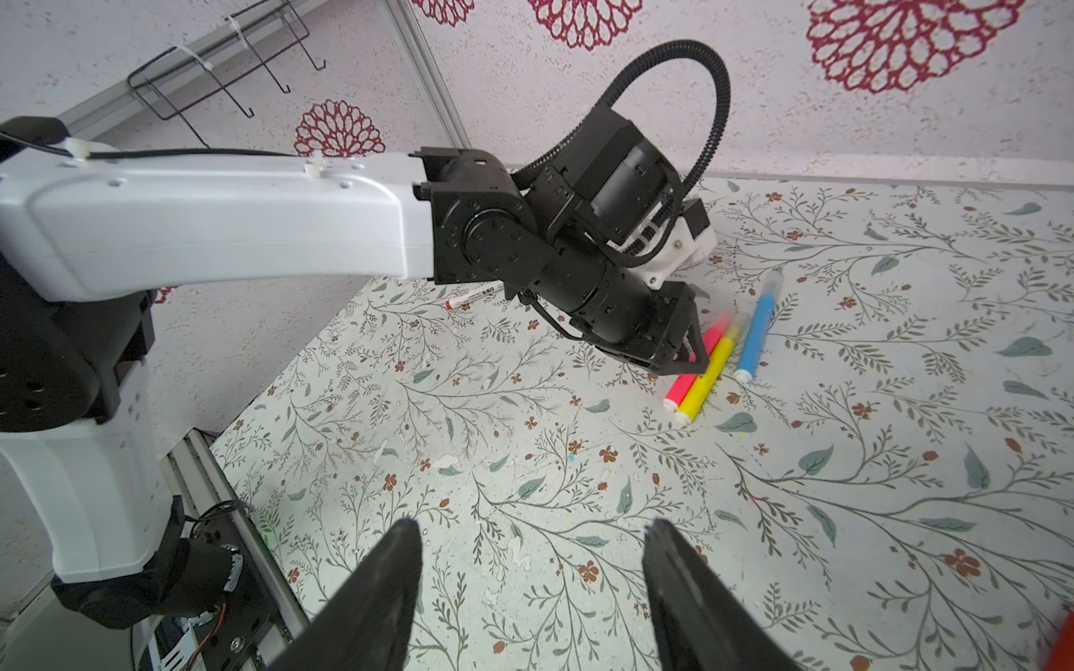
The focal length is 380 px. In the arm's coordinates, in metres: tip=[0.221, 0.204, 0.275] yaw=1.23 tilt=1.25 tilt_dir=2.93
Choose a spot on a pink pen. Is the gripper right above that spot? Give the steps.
Pink pen: at (717, 329)
Going straight down, the gripper lands at: (657, 646)
Error right in the picture ≈ 0.121 m
Error up in the picture ≈ 0.248 m
Picture right, in the arm's axes = (cos(yaw), sin(yaw)) = (cos(1.23), sin(1.23)) = (0.334, 0.942)
Picture up, in the arm's axes = (-sin(yaw), cos(yaw)) = (-0.942, 0.334)
Move = error right · picture right + error up · picture up = 0.121 · (0.334, 0.942) + 0.248 · (-0.942, 0.334) = (-0.193, 0.197) m
New position = tip + move = (0.221, 0.204) + (-0.193, 0.197) = (0.028, 0.401) m
Distance to move = √((-0.193)² + 0.197²) = 0.276 m
Lined up (within 0.02 m)? 0.276 ≥ 0.02, so no
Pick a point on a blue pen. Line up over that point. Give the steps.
Blue pen: at (766, 306)
Going straight down, the gripper lands at: (657, 646)
Error right in the picture ≈ 0.173 m
Error up in the picture ≈ 0.255 m
Picture right, in the arm's axes = (cos(yaw), sin(yaw)) = (cos(1.23), sin(1.23)) = (0.334, 0.942)
Picture up, in the arm's axes = (-sin(yaw), cos(yaw)) = (-0.942, 0.334)
Move = error right · picture right + error up · picture up = 0.173 · (0.334, 0.942) + 0.255 · (-0.942, 0.334) = (-0.182, 0.248) m
New position = tip + move = (0.221, 0.204) + (-0.182, 0.248) = (0.039, 0.452) m
Distance to move = √((-0.182)² + 0.248²) = 0.308 m
Lined up to begin with (within 0.02 m)? 0.308 ≥ 0.02, so no
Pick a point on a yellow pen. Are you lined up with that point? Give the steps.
Yellow pen: at (691, 403)
Going straight down, the gripper lands at: (657, 646)
Error right in the picture ≈ 0.071 m
Error up in the picture ≈ 0.166 m
Picture right, in the arm's axes = (cos(yaw), sin(yaw)) = (cos(1.23), sin(1.23)) = (0.334, 0.942)
Picture up, in the arm's axes = (-sin(yaw), cos(yaw)) = (-0.942, 0.334)
Move = error right · picture right + error up · picture up = 0.071 · (0.334, 0.942) + 0.166 · (-0.942, 0.334) = (-0.133, 0.122) m
New position = tip + move = (0.221, 0.204) + (-0.133, 0.122) = (0.088, 0.326) m
Distance to move = √((-0.133)² + 0.122²) = 0.180 m
Lined up (within 0.02 m)? 0.180 ≥ 0.02, so no
